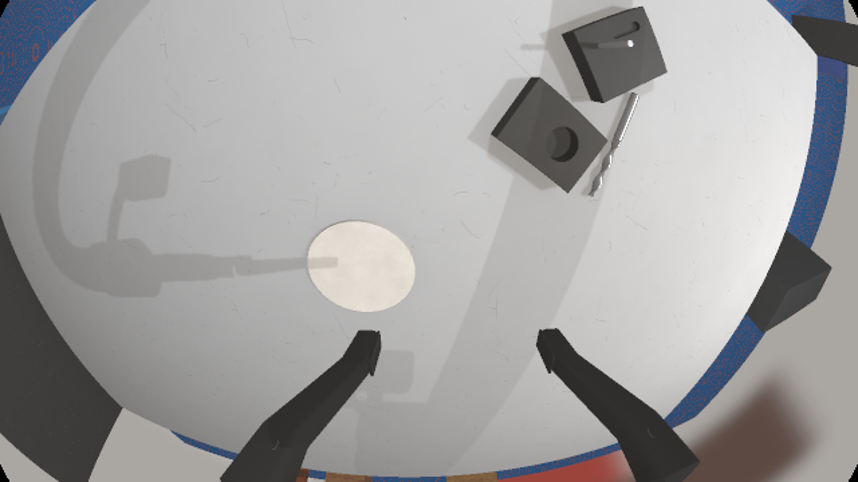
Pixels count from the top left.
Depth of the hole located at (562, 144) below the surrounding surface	0.5 inches
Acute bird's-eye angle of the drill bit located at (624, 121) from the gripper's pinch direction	71°
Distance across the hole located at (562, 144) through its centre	1.1 inches
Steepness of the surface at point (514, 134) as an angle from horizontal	0°
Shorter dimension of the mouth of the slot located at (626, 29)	0.3 inches
